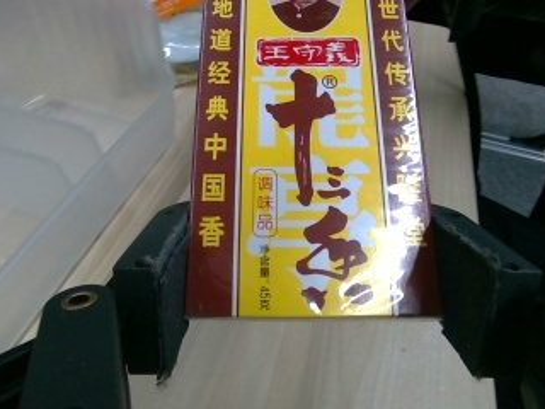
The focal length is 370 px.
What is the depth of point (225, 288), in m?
0.083
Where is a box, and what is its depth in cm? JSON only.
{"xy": [312, 246], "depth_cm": 8.6}
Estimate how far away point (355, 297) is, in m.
0.082
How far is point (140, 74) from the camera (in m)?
0.266
